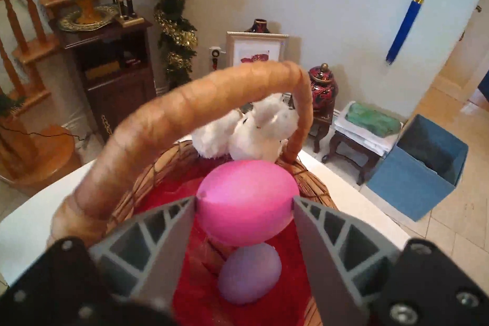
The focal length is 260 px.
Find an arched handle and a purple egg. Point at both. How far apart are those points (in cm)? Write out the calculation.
Arched handle: pixel (166, 110), depth ~ 6.9 cm
Purple egg: pixel (248, 278), depth ~ 17.9 cm
Gap across the image ~ 11.5 cm
Depth gap = 17.9 - 6.9 = 11.0 cm
Total distance = sqrt(gap across the image**2 + depth gap**2) = sqrt(11.5**2 + 11.0**2) = 15.9 cm
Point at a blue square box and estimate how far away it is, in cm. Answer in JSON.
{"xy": [418, 169], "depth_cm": 108.0}
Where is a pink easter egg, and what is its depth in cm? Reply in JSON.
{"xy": [247, 201], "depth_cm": 10.8}
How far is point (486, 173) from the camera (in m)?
1.527
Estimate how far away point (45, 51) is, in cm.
100.6
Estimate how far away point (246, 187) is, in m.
0.111
